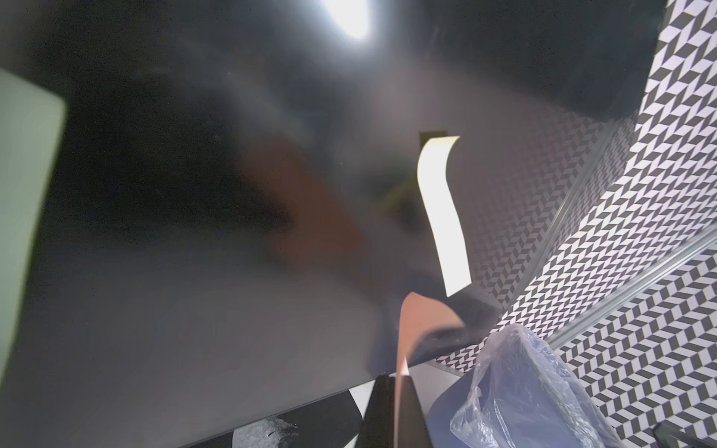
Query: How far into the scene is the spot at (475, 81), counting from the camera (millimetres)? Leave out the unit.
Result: 108
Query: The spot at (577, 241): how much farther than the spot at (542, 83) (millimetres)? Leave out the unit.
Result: 422
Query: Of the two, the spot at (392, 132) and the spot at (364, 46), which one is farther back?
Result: spot at (392, 132)
